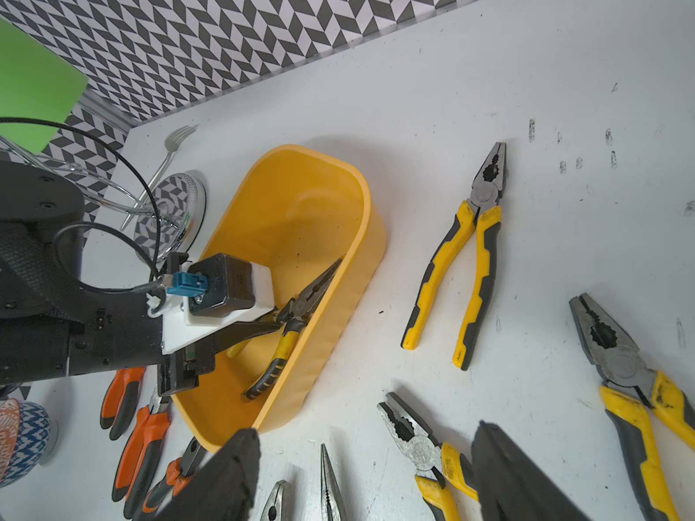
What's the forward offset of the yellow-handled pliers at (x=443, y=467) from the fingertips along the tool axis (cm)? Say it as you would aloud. six centimetres
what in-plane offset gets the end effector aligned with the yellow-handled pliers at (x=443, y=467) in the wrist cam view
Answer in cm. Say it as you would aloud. right seven centimetres, down twelve centimetres
